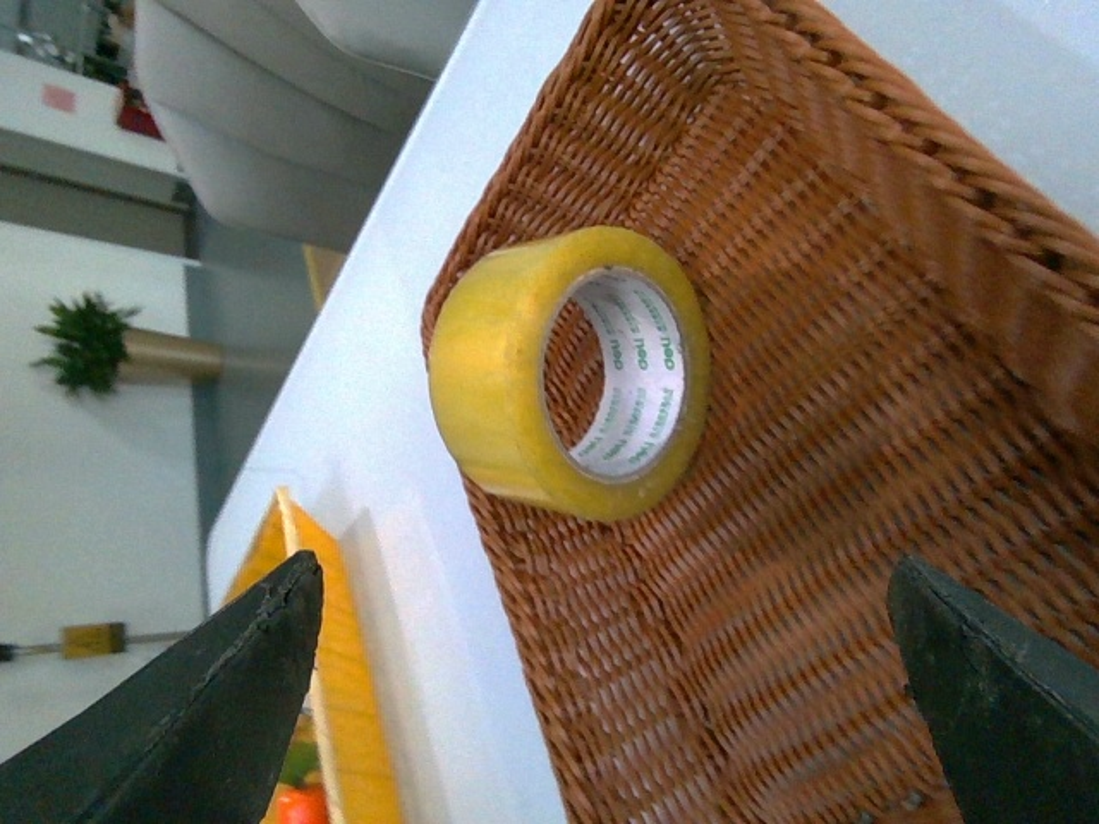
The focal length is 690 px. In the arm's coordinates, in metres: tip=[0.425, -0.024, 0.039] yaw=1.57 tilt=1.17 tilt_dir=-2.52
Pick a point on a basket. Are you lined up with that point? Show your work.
Basket: at (898, 296)
Going straight down, the gripper lands at: (1048, 615)
Gap right in the picture ≈ -0.020 m
Gap up in the picture ≈ 0.107 m
Picture right, in the arm's axes = (cos(yaw), sin(yaw)) = (cos(1.57), sin(1.57)) = (0.001, 1.000)
Picture up, in the arm's axes = (-sin(yaw), cos(yaw)) = (-1.000, 0.001)
Move = gap right × picture right + gap up × picture up = -0.020 × (0.001, 1.000) + 0.107 × (-1.000, 0.001) = (-0.107, -0.020) m
Target = tip + move = (0.425, -0.024) + (-0.107, -0.020) = (0.318, -0.044) m
Length of the move = √((-0.107)² + (-0.020)²) = 0.109 m
Lined up (within 0.02 m)? 0.109 ≥ 0.02, so no
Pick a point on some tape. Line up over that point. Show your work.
Tape: at (636, 296)
Going straight down, the gripper lands at: (1048, 615)
Gap right in the picture ≈ -0.103 m
Gap up in the picture ≈ 0.127 m
Picture right, in the arm's axes = (cos(yaw), sin(yaw)) = (cos(1.57), sin(1.57)) = (0.001, 1.000)
Picture up, in the arm's axes = (-sin(yaw), cos(yaw)) = (-1.000, 0.001)
Move = gap right × picture right + gap up × picture up = -0.103 × (0.001, 1.000) + 0.127 × (-1.000, 0.001) = (-0.127, -0.103) m
Target = tip + move = (0.425, -0.024) + (-0.127, -0.103) = (0.298, -0.127) m
Length of the move = √((-0.127)² + (-0.103)²) = 0.164 m
Lined up to begin with (within 0.02 m)? 0.164 ≥ 0.02, so no
